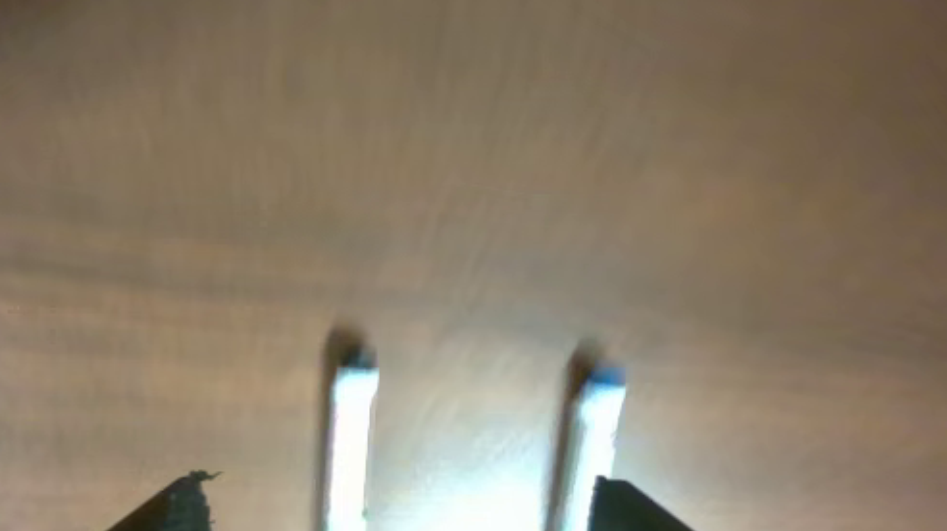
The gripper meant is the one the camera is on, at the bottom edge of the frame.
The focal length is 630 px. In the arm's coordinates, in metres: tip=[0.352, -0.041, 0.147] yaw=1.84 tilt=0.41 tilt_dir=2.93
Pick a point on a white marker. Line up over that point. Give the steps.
White marker: pixel (357, 379)
Where the gripper would land: (328, 345)
Gap right in the picture ≈ 0.010 m
Gap up in the picture ≈ -0.012 m
Picture right, in the arm's axes = (cos(yaw), sin(yaw)) = (cos(1.84), sin(1.84)) = (-0.266, 0.964)
Picture up, in the arm's axes = (-sin(yaw), cos(yaw)) = (-0.964, -0.266)
Move = gap right * picture right + gap up * picture up = 0.010 * (-0.266, 0.964) + (-0.012) * (-0.964, -0.266) = (0.009, 0.013) m
Goal = tip + move = (0.352, -0.041) + (0.009, 0.013) = (0.361, -0.028) m
Distance to move = sqrt(0.009^2 + 0.013^2) = 0.016 m
Lined up already (within 0.02 m)? 0.016 < 0.02, so yes
